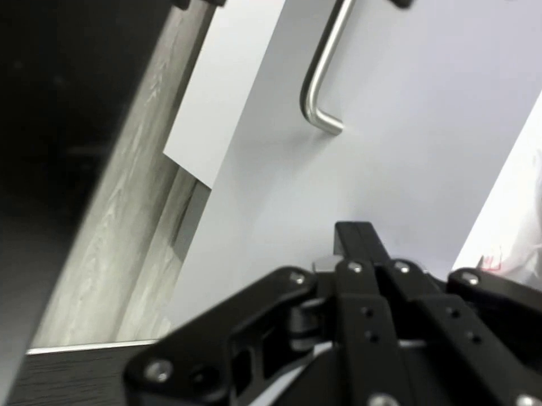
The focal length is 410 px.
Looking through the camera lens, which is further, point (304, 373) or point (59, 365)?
point (59, 365)

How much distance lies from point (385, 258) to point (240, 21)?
78.8 centimetres

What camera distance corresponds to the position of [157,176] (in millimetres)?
957

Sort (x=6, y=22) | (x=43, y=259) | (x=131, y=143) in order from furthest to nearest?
(x=131, y=143) > (x=43, y=259) > (x=6, y=22)

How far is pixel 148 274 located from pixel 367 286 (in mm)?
991

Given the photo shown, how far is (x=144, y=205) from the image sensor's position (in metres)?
0.962

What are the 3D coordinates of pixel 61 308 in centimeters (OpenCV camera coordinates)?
(-46.1, 23.4, 92.0)

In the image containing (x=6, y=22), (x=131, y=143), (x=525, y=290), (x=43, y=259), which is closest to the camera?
(x=6, y=22)

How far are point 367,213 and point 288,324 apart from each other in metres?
0.071

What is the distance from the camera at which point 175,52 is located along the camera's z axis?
34.43 inches

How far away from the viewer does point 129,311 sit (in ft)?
3.404

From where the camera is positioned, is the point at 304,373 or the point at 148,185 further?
the point at 148,185

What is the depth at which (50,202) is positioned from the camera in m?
0.089

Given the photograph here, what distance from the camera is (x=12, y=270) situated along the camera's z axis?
9.1cm

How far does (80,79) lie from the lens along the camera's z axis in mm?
83

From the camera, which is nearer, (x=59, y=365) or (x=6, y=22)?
(x=6, y=22)

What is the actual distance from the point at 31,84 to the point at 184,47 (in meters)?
0.870

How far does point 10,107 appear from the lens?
0.257 feet

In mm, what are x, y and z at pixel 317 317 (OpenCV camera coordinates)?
(14, 34, 123)

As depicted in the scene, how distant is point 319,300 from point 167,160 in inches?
34.72

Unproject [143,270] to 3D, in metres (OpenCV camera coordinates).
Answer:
(-0.312, 0.166, 1.021)

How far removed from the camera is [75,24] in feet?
0.259

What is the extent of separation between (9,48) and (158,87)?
2.807ft
